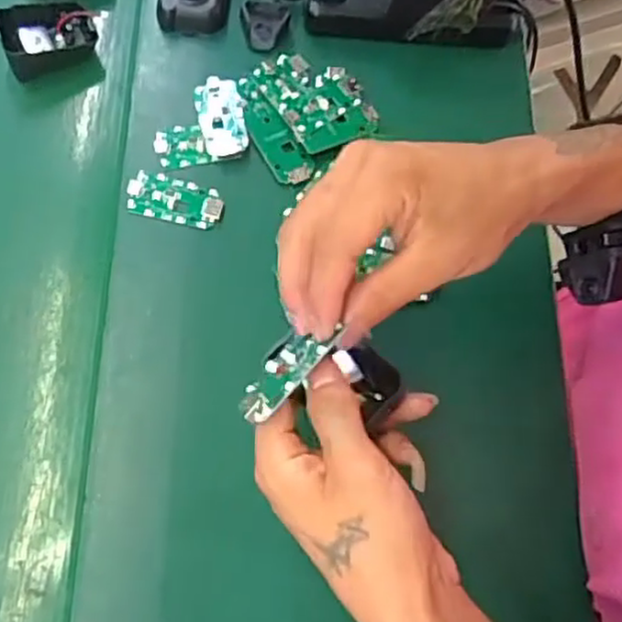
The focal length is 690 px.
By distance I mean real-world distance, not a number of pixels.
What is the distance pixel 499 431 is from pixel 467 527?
2.39 inches

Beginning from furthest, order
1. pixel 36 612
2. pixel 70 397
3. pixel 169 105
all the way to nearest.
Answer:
pixel 169 105 → pixel 70 397 → pixel 36 612

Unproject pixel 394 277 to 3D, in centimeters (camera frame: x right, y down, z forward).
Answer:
(3.5, -1.6, 31.7)

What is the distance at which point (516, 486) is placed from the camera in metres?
0.442

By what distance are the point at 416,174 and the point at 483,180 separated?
34mm

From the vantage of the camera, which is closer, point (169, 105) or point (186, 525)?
point (186, 525)

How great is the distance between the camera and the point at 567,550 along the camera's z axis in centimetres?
43.3

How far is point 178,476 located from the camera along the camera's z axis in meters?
0.419

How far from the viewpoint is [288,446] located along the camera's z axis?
0.323 meters

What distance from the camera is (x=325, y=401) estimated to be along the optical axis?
0.321m

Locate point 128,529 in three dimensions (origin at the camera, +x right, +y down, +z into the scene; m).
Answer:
(-0.108, 0.127, 0.402)

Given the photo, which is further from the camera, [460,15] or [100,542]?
[460,15]

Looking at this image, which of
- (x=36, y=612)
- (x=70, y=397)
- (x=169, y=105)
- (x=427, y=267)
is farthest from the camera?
(x=169, y=105)

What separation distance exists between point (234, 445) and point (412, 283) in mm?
175

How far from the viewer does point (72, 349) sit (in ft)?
1.410

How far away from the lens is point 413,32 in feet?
1.693

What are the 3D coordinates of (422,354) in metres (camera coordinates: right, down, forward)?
(0.068, 0.026, 0.451)

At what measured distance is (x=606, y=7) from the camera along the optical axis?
89.7 centimetres

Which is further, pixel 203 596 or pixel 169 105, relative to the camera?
pixel 169 105

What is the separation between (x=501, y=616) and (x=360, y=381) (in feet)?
0.555

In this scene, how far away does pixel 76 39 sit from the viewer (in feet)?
1.595

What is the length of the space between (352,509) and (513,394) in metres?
0.188

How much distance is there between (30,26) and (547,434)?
44.4 centimetres
